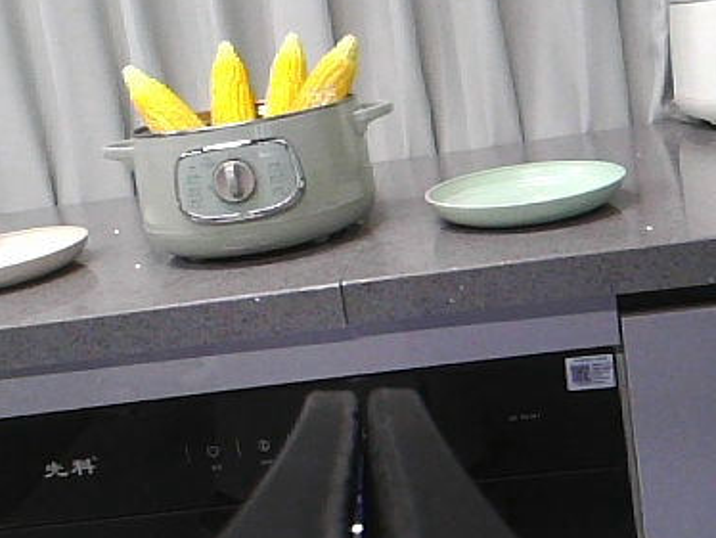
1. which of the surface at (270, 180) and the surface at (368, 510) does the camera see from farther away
The surface at (270, 180)
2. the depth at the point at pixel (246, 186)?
About 88.4 centimeters
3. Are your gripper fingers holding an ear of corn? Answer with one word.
No
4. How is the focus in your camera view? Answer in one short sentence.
The items on the counter are fairly clear, but the gripper fingers up close are blurry.
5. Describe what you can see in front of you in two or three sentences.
A grey-green electric pot with a dial on its front stands on a grey speckled counter, with four ears of yellow corn sticking out of it. A pale green plate is to its right, a whitish plate is partly visible at the left edge, and part of a white object shows at the top right. Pale curtains hang behind, a black appliance panel is set below the counter, and dark gripper fingers reach in from the bottom.
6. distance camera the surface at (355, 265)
About 86.2 centimeters
